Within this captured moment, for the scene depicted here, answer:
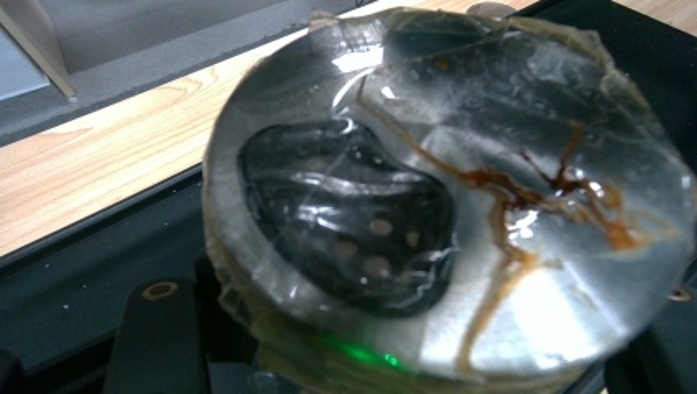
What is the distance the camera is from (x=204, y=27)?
4.281 ft

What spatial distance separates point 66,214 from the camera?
211 millimetres

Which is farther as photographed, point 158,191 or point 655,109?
point 655,109

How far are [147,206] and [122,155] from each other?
65 millimetres

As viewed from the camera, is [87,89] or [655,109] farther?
[87,89]

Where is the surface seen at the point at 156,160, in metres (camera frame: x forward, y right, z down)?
(0.232, -0.125, -0.024)

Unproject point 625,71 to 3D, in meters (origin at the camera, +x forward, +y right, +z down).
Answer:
(0.249, 0.195, -0.089)

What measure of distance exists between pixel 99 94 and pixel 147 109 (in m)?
1.10

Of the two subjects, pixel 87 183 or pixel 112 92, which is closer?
pixel 87 183

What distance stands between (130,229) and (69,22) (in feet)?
5.37

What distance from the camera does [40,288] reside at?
171mm

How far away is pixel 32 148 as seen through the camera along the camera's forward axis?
0.789 feet

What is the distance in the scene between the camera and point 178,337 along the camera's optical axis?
0.06 m

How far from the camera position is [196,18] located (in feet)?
4.37

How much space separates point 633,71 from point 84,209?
373 mm

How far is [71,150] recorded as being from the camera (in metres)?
0.24

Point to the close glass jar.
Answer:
(447,197)

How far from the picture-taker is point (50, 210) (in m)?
0.21
